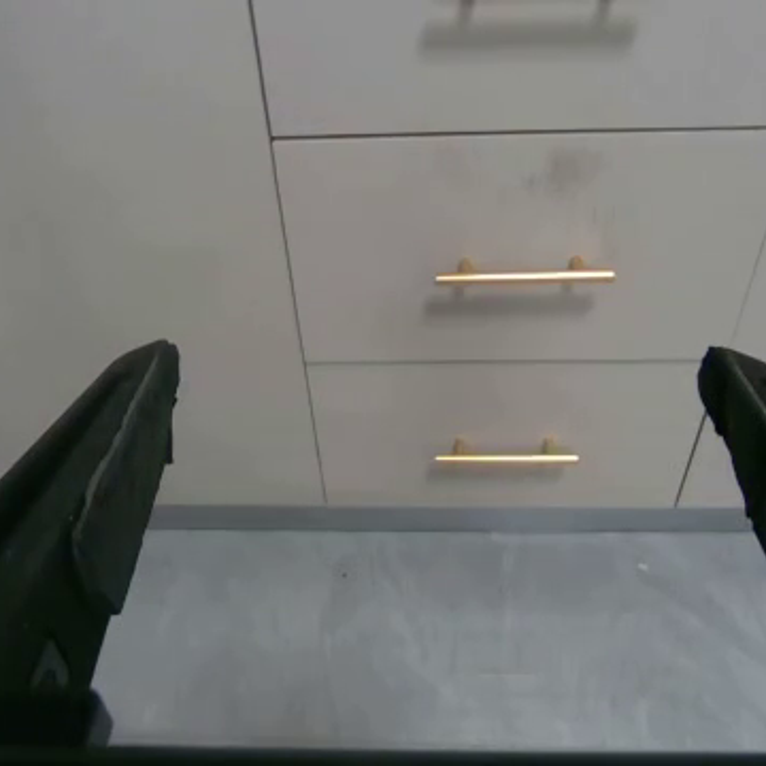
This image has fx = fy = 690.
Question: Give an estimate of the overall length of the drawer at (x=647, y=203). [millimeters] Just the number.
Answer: 426

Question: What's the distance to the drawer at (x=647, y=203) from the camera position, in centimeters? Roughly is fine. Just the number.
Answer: 60

